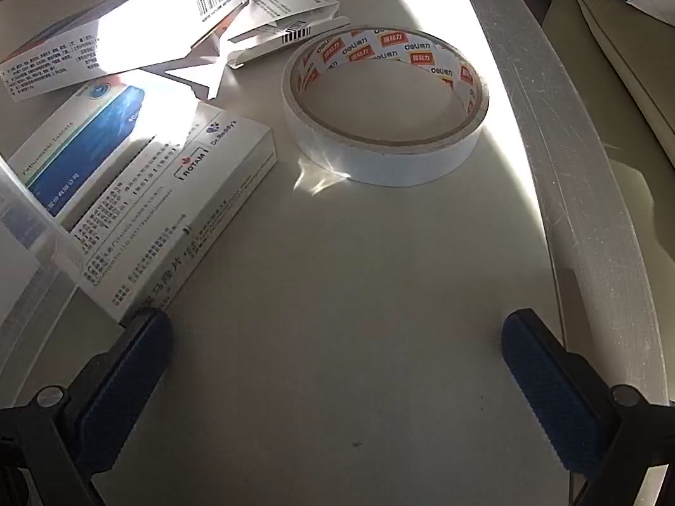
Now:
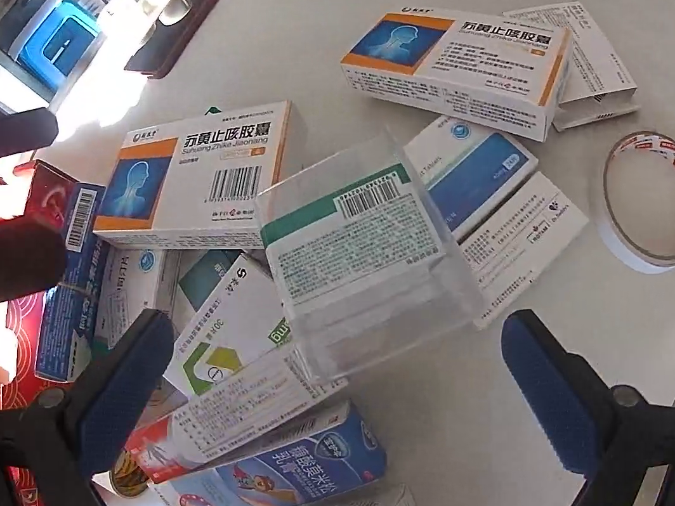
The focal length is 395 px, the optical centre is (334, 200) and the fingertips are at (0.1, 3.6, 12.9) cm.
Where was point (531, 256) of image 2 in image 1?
[181, 196]
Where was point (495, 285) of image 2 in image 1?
[131, 250]
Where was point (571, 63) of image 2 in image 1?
[248, 2]
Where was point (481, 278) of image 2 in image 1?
[110, 245]
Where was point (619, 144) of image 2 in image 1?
[317, 51]
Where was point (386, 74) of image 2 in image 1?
[25, 57]
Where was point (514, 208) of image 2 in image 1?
[157, 146]
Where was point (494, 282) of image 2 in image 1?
[129, 246]
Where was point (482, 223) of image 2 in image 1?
[114, 177]
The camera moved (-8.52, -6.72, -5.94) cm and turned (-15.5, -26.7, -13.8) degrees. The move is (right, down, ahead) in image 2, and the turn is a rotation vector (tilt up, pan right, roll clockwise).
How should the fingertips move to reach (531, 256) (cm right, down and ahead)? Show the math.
In image 1: (181, 196)
Lens distortion: large, but it mostly cancels out here
Without the rotation = (181, 196) rotated by (15.5, 26.7, 13.8) degrees = (387, 75)
Disparity in y = 75 − 256 = -181 px
Pixels from centre = 75 − 200 = -125 px
Depth = (focal length × move down − pixels from centre × move ahead) ÷ disparity = (395 × (-6.72) − (-125) × (-5.94)) ÷ (-181) = (-2654.4 − 742.5) ÷ (-181) = -3396.9 ÷ (-181) = 18.8 cm
Right of the camera ≈ 10.4 cm
Down from the camera ≈ 2.9 cm
From the fingertips = (right, down, depth) − fingertips = (10.4, 2.9, 18.8) − (0.1, 3.6, 12.9) = (10.3, -0.7, 5.9) cm
Between the fingers? no
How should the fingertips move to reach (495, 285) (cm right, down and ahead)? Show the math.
In image 1: (131, 250)
Lens distortion: large, but it mostly cancels out here
Without the rotation = (131, 250) rotated by (15.5, 26.7, 13.8) degrees = (336, 118)
Disparity in y = 118 − 285 = -167 px
Pixels from centre = 118 − 200 = -82 px
Depth = (focal length × move down − pixels from centre × move ahead) ÷ disparity = (395 × (-6.72) − (-82) × (-5.94)) ÷ (-167) = (-2654.4 − 487.08) ÷ (-167) = -3141.48 ÷ (-167) = 18.8 cm
Right of the camera ≈ 8.3 cm
Down from the camera ≈ 4.4 cm
From the fingertips = (right, down, depth) − fingertips = (8.3, 4.4, 18.8) − (0.1, 3.6, 12.9) = (8.2, 0.8, 5.9) cm
Between the fingers? no
